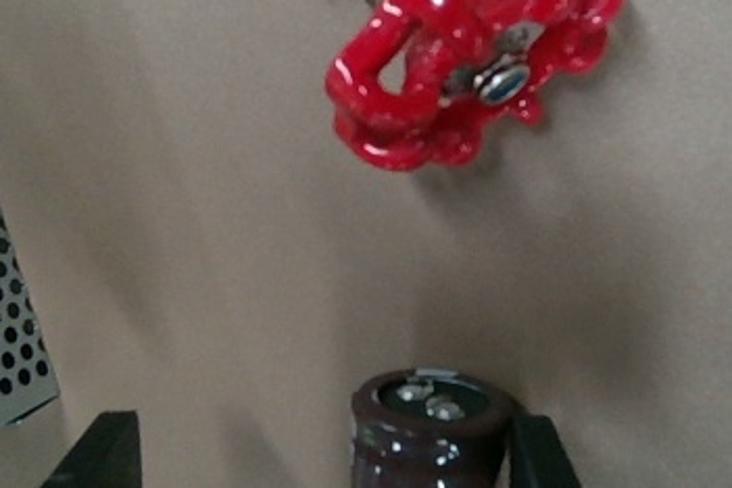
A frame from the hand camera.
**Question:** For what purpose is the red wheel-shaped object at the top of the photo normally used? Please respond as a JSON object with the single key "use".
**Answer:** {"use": "turning a valve open or closed by hand"}

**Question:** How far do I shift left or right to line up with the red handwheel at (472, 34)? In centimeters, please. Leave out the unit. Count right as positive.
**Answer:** +2.4

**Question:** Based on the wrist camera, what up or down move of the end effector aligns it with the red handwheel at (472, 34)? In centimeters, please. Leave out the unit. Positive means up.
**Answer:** +8.5

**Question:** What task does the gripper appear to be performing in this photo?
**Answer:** Grasping a dark cylindrical object.

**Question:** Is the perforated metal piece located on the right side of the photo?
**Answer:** No, it is on the left.

